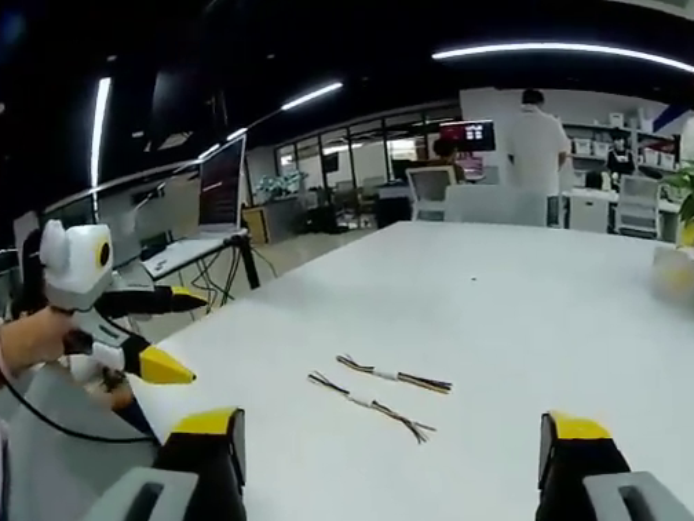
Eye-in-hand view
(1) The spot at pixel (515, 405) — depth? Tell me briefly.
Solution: It's 236 mm away.
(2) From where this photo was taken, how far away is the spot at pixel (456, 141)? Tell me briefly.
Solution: Around 3258 mm.
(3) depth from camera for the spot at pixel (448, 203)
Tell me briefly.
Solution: 1198 mm, roughly.
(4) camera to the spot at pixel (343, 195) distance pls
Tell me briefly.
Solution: Roughly 5418 mm.
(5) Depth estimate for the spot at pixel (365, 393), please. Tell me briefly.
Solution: The spot at pixel (365, 393) sits about 307 mm away.
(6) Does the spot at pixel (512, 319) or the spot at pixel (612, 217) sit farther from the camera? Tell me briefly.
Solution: My answer is the spot at pixel (612, 217).
